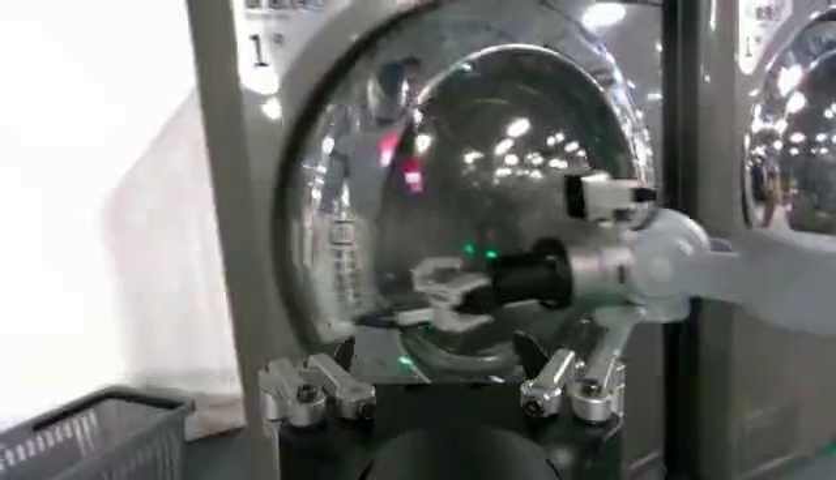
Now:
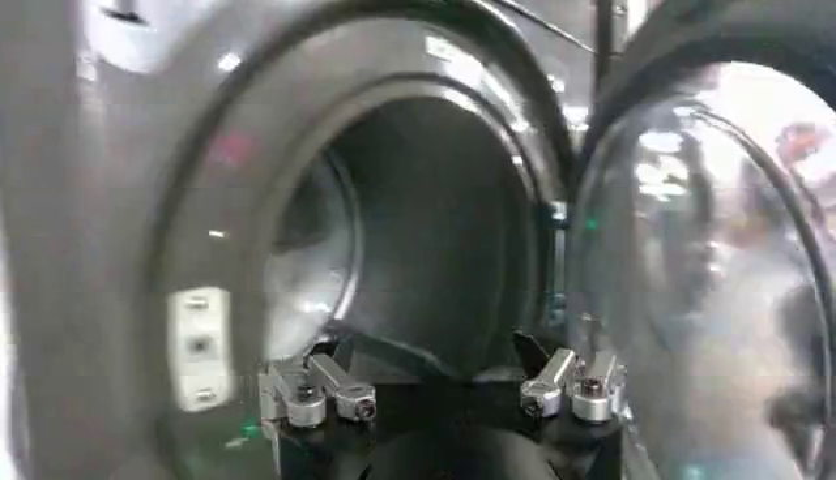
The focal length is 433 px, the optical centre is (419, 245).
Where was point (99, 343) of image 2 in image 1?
[261, 254]
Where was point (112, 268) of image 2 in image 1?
[265, 213]
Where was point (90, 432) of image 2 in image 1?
[260, 301]
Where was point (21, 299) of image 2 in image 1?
[227, 229]
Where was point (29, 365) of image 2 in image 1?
[232, 263]
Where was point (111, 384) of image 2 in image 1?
[268, 276]
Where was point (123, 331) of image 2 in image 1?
[272, 248]
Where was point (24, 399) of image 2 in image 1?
[232, 280]
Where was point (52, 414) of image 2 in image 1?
[244, 289]
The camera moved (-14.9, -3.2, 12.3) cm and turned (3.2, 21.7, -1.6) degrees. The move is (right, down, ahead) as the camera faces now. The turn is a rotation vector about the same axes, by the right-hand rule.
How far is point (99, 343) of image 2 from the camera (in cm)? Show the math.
Match in image 1: (261, 254)
Lens distortion: small
Without the rotation = (261, 254) rotated by (-3.2, -21.7, 1.6) degrees = (31, 276)
Disparity in x = 31 - 99 = -68 px
Pixels from centre = 31 - 419 = -388 px
Depth = (focal length * move right - pixels from centre * move ahead) / disparity = (433 * (-14.9) - (-388) * 12.3) / (-68) = (-6451.7 - (-4772.4)) / (-68) = -1679.3 / (-68) = 24.7 cm
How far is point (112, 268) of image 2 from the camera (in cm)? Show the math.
Match in image 1: (265, 213)
Lens distortion: small
Without the rotation = (265, 213) rotated by (-3.2, -21.7, 1.6) degrees = (41, 225)
Disparity in x = 41 - 112 = -71 px
Pixels from centre = 41 - 419 = -378 px
Depth = (focal length * move right - pixels from centre * move ahead) / disparity = (433 * (-14.9) - (-378) * 12.3) / (-71) = (-6451.7 - (-4649.4)) / (-71) = -1802.3 / (-71) = 25.4 cm
